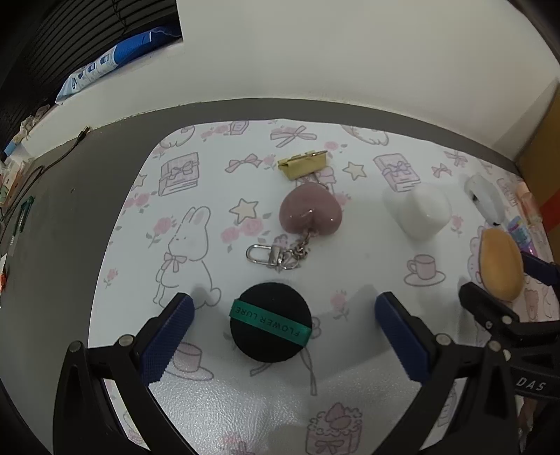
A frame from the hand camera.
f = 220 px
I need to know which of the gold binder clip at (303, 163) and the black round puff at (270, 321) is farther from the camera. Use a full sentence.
Between the gold binder clip at (303, 163) and the black round puff at (270, 321), the object deeper in the scene is the gold binder clip.

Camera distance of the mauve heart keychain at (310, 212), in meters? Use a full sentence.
The mauve heart keychain at (310, 212) lies at roughly 0.115 m from the camera.

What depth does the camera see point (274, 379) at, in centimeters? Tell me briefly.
Looking through the camera, point (274, 379) is about 9.1 cm away.

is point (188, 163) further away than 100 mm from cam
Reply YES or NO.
YES

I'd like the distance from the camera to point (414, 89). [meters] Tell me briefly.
The distance from the camera to point (414, 89) is 0.169 m.

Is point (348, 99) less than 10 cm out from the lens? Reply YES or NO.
NO

